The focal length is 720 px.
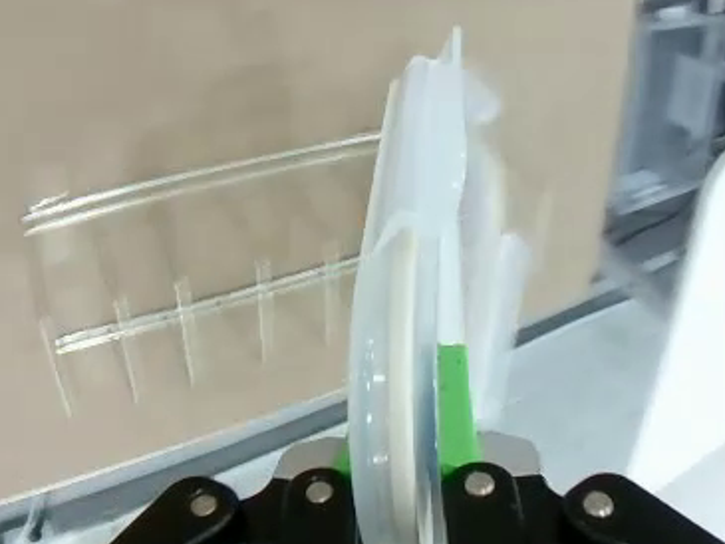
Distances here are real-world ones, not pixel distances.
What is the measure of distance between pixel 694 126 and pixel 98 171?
6.120ft

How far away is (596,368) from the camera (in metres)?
1.976

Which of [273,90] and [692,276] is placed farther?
[692,276]

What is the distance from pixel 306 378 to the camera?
1.801 feet

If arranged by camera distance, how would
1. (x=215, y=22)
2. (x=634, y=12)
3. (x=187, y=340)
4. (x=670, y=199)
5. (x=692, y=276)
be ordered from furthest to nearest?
(x=670, y=199)
(x=692, y=276)
(x=634, y=12)
(x=187, y=340)
(x=215, y=22)

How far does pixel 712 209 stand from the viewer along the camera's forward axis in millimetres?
714

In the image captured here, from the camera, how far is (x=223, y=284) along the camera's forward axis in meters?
0.470

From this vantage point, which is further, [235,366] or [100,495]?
[100,495]

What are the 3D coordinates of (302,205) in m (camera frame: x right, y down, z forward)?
(-0.039, -0.043, 0.469)

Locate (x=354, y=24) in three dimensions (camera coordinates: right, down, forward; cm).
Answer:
(-0.7, -14.9, 42.1)

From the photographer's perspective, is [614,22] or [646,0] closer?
[614,22]

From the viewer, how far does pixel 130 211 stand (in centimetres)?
41.4

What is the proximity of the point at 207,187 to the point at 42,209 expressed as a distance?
10.1 cm

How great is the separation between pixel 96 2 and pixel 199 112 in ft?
0.295

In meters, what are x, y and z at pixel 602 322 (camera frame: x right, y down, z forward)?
(0.735, 0.160, 2.132)

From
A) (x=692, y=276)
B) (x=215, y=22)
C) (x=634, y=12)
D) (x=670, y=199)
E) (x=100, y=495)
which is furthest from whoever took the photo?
(x=670, y=199)

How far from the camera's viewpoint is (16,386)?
432mm

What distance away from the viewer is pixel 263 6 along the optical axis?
389 millimetres

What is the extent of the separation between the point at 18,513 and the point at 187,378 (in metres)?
1.365

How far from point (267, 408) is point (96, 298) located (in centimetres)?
16.9

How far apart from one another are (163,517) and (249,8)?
0.339 metres

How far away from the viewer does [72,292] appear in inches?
16.55

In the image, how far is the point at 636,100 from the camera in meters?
1.732
